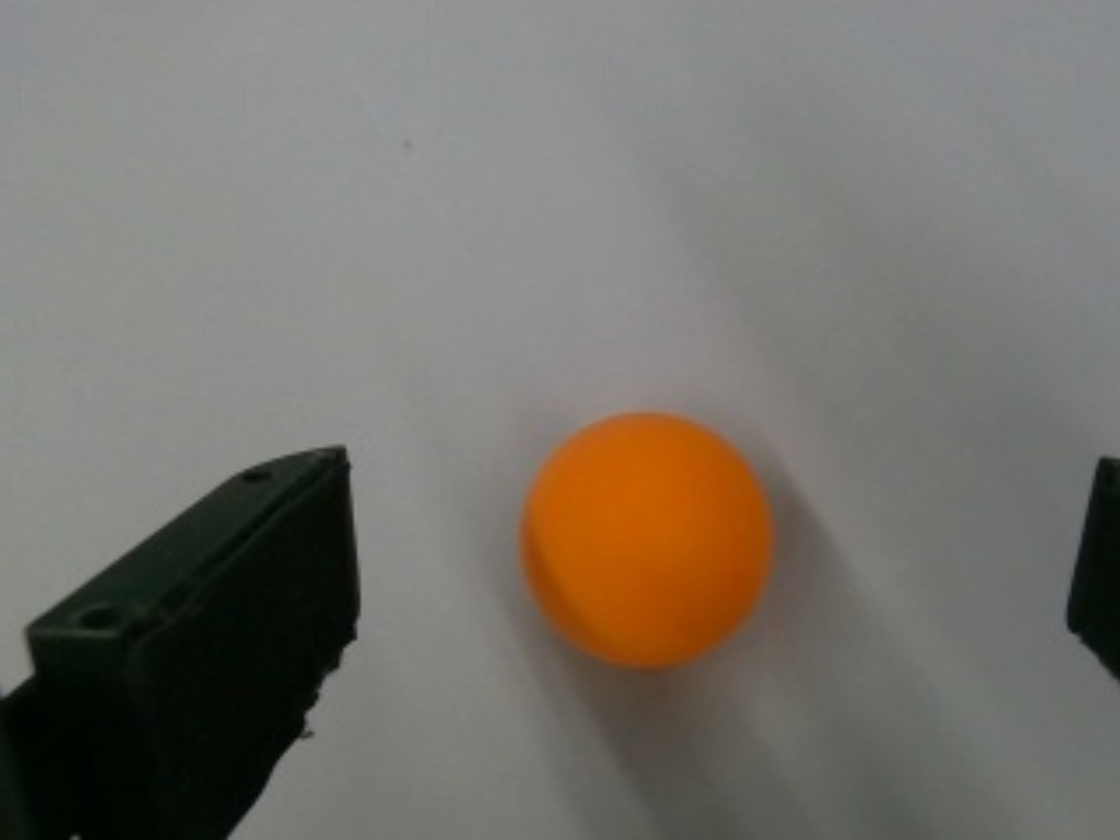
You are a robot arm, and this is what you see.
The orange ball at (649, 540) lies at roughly 106 mm from the camera.
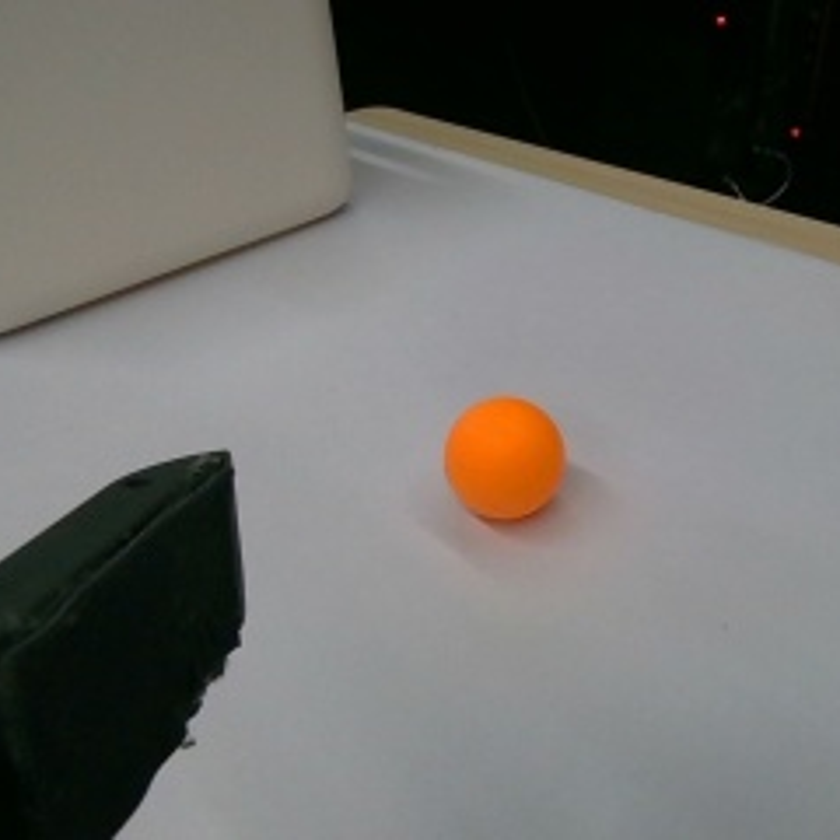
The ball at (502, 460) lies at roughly 235 mm from the camera.
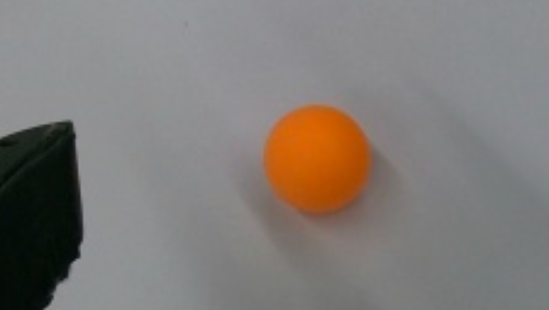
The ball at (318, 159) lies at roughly 183 mm from the camera.
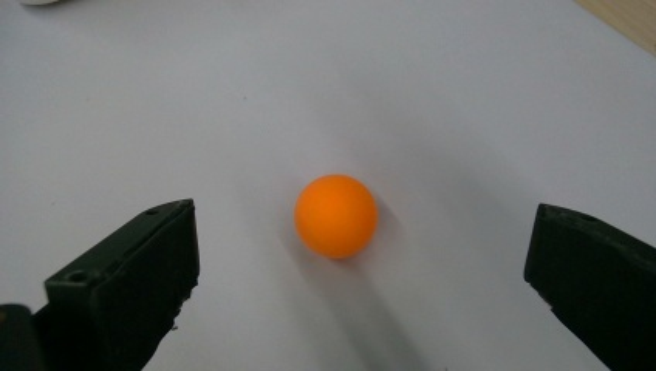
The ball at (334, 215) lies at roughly 146 mm from the camera.
